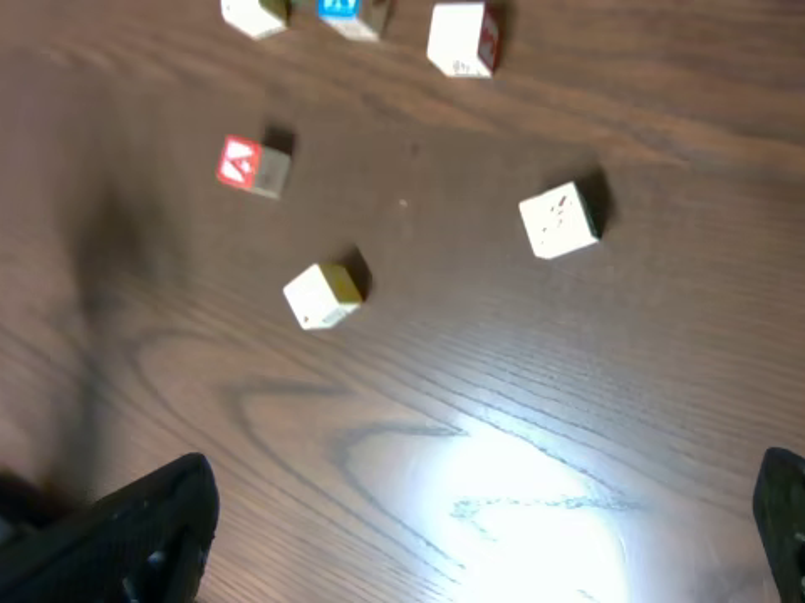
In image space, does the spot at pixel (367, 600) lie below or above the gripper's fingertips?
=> below
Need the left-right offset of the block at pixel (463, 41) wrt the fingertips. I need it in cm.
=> left 0.8
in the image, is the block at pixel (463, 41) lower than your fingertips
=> no
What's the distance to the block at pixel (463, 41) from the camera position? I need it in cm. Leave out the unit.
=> 29.3
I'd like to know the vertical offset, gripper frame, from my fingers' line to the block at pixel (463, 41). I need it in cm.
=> up 7.7
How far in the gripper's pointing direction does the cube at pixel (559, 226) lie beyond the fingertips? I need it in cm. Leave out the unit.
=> 19.6
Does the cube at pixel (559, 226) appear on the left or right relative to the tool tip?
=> right
